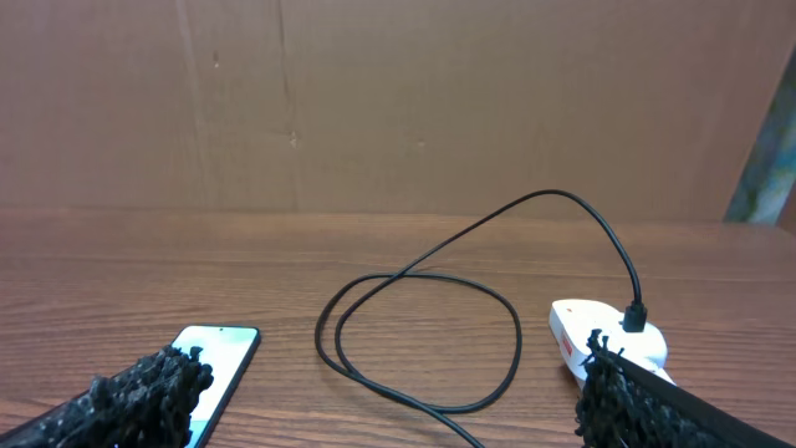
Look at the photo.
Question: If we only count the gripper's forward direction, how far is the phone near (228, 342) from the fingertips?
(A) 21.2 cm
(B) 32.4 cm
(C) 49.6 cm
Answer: (A)

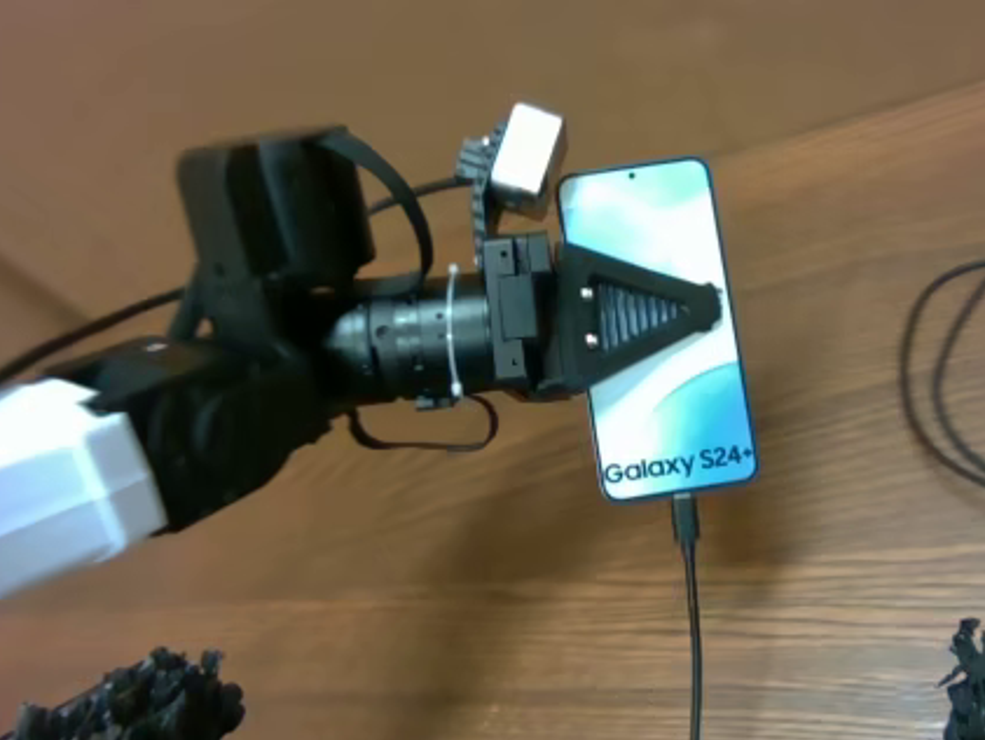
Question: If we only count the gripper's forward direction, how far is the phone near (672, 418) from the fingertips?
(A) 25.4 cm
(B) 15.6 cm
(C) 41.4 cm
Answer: (A)

